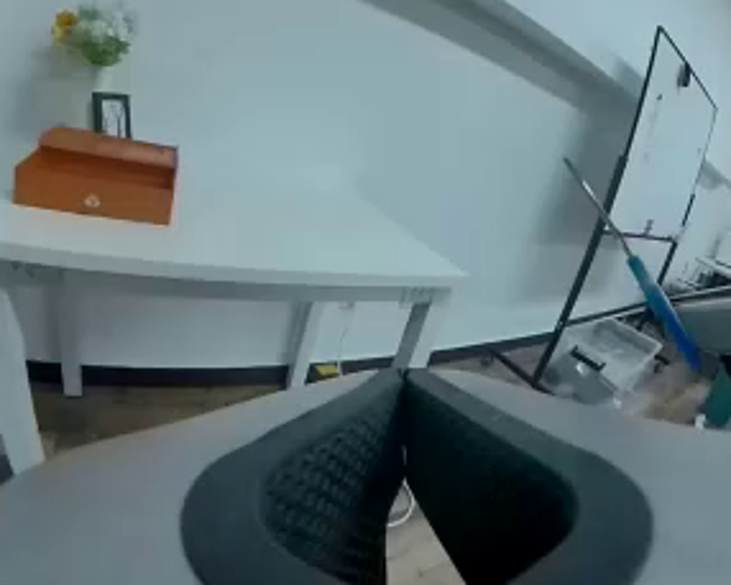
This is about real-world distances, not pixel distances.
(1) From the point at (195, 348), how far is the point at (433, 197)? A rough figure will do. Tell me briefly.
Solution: Around 3 feet.
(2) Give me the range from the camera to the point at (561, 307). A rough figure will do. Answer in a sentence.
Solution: I'd estimate 8 feet.
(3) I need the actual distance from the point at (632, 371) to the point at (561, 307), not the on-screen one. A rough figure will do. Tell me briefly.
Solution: 2 feet or so.
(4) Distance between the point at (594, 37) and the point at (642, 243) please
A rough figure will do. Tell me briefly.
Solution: Roughly 4 feet in a straight line.
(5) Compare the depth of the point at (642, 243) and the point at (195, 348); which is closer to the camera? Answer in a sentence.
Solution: It's the point at (195, 348).
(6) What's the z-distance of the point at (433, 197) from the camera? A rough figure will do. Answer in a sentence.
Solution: The camera is 5 feet from the point at (433, 197).
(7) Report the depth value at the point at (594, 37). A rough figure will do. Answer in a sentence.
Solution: It's roughly 4 feet from the lens.
